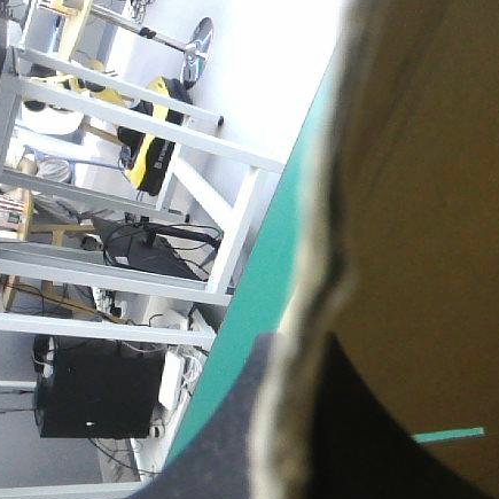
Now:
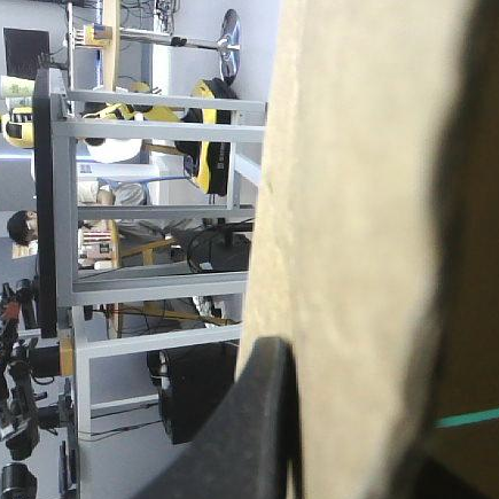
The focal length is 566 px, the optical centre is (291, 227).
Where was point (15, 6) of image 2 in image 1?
out of view
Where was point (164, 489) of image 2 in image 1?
on the gripper
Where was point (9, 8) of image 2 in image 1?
out of view
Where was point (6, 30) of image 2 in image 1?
out of view
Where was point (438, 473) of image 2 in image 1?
on the gripper
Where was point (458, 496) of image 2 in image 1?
on the gripper
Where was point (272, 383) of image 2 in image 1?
on the gripper
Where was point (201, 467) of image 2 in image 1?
on the gripper
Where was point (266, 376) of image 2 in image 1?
on the gripper
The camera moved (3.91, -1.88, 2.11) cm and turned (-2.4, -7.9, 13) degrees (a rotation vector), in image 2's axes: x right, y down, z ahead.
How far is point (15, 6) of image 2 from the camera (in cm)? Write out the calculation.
Match in image 1: out of view, so can't triangulate
Depth ≈ 467.0 cm
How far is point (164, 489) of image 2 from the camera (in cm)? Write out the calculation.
Match in image 1: it moves with the camera, so can't triangulate
Depth ≈ 6.7 cm
